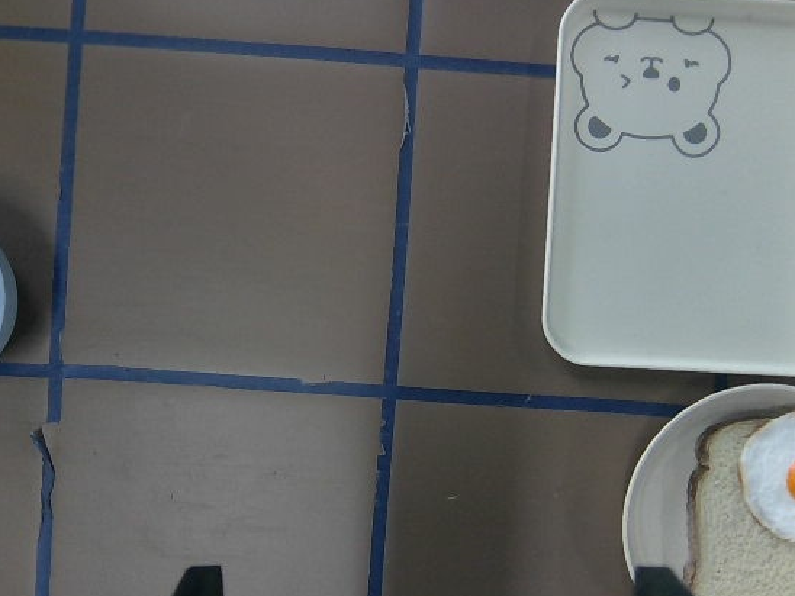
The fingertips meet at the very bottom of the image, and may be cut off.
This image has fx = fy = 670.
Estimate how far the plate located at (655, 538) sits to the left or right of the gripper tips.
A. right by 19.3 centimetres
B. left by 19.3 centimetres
A
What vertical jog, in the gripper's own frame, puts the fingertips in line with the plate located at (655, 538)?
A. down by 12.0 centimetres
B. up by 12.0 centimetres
A
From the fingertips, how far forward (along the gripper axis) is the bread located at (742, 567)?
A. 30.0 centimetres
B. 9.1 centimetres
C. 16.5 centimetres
A
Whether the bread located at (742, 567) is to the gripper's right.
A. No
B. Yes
B
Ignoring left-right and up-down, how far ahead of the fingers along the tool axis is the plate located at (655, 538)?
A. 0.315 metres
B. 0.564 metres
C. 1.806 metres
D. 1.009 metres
A
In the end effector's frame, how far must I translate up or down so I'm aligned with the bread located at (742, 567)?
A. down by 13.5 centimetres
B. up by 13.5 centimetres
A
